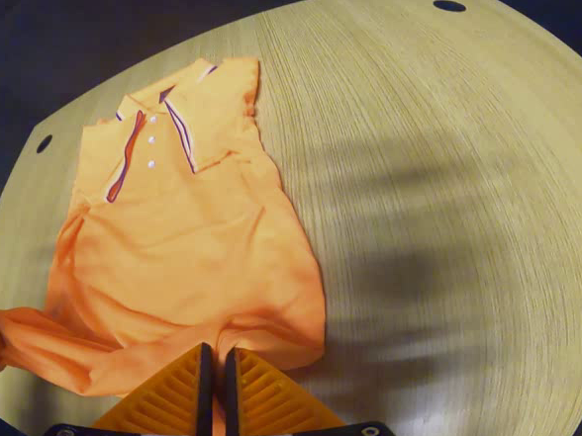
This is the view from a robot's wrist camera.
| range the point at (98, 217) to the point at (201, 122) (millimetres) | 165 |
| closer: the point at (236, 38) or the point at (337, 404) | point at (337, 404) |
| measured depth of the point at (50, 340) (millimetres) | 168 |
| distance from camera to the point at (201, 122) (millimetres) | 328 |
